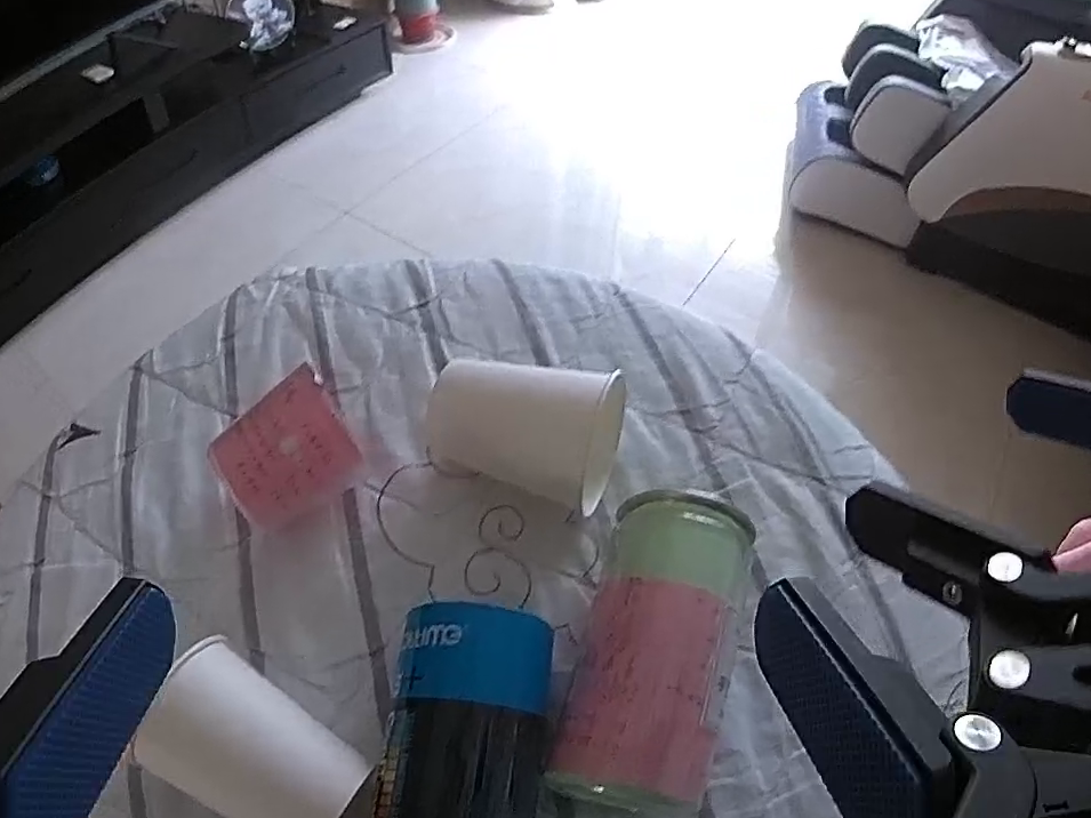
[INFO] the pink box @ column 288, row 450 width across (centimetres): 6.5
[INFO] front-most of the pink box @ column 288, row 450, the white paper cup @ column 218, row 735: white paper cup
